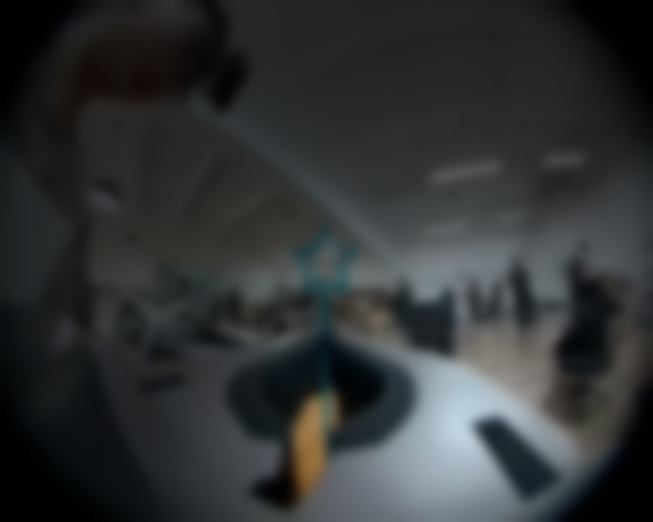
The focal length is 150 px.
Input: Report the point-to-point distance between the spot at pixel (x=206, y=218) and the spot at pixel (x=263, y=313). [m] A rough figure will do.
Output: ~3.7 meters
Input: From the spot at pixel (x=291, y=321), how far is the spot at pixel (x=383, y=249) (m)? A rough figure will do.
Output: ~2.8 meters
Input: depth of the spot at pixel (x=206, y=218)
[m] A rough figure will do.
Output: ~4.3 meters
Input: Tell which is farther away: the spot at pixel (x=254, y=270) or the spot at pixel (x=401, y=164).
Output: the spot at pixel (x=254, y=270)
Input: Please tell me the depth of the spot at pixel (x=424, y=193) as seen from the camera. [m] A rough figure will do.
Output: ~3.1 meters
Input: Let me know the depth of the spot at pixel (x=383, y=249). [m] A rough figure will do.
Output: ~3.6 meters
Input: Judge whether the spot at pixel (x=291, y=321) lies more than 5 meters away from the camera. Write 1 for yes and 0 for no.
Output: 0
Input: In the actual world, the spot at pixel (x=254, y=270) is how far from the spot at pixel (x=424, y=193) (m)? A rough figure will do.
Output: ~6.1 meters
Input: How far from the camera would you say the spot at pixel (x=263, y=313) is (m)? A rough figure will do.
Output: ~3.8 meters
